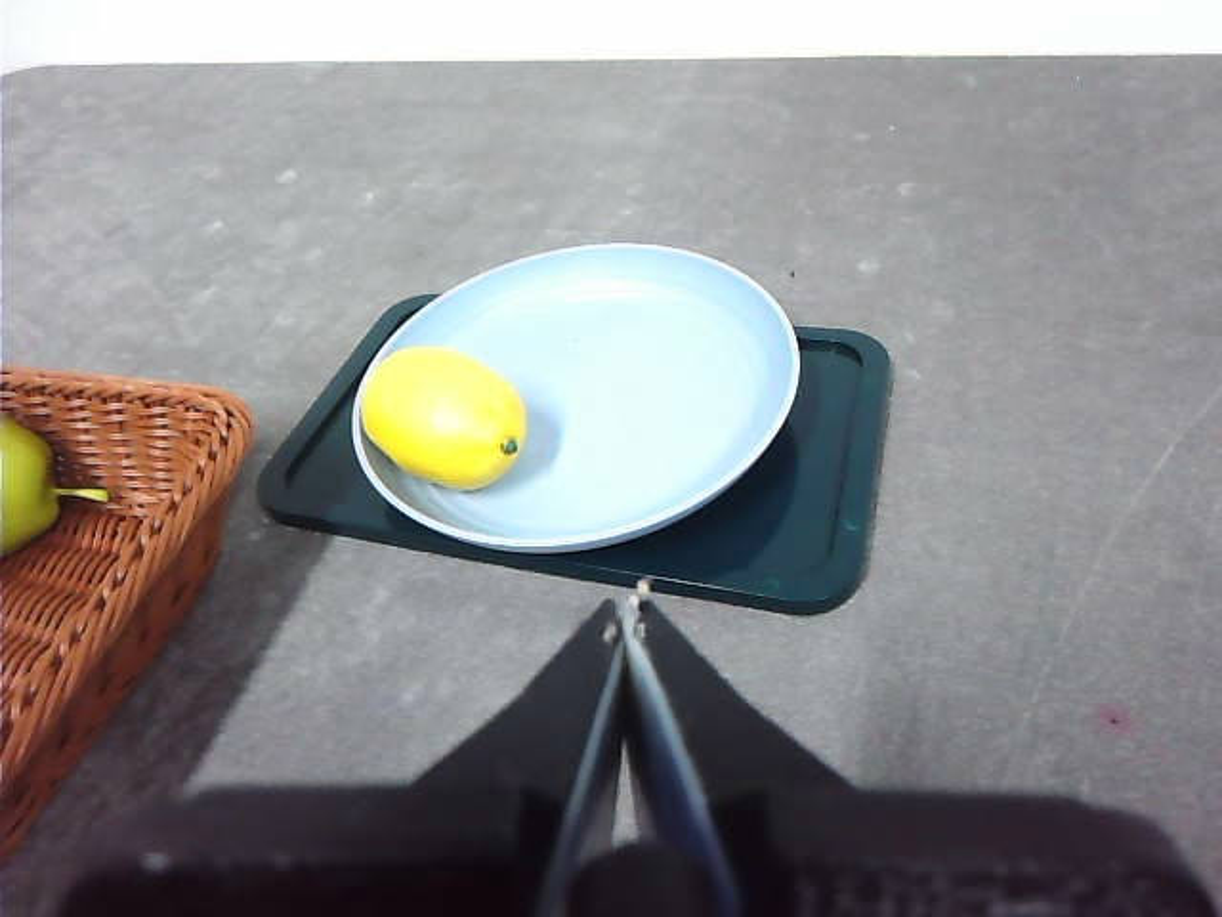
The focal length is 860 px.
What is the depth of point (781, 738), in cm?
8.9
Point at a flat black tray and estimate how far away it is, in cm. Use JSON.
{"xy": [802, 518], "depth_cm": 34.6}
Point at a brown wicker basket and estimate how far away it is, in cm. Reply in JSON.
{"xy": [115, 518], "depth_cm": 38.5}
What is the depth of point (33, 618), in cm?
35.3
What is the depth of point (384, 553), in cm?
36.5
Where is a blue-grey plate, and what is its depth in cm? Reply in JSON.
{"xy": [650, 383], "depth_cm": 40.4}
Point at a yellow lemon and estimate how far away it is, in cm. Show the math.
Pixel: (443, 419)
Endpoints: (369, 379), (518, 453)
Size in pixels = √((518 - 369)² + (453 - 379)²) = 166 px
Actual size ≈ 7.0 cm
Distance from the camera = focal length · actual size / size in pixels = 860 · 7.0 / 166 = 36.3 cm
